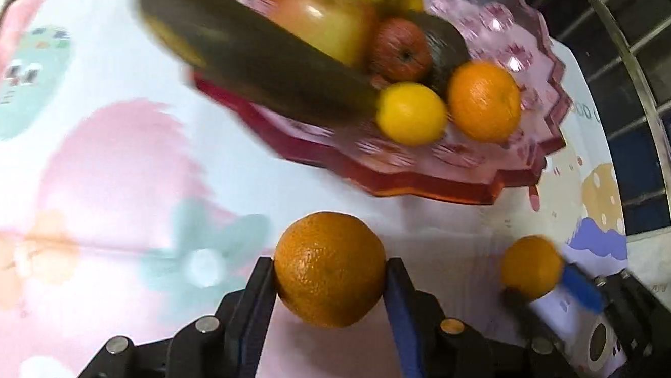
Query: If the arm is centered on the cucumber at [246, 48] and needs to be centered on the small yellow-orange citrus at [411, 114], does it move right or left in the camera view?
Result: right
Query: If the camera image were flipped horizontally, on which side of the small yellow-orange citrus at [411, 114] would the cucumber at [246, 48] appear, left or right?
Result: right
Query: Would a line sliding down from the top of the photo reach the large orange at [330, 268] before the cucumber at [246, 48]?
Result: no
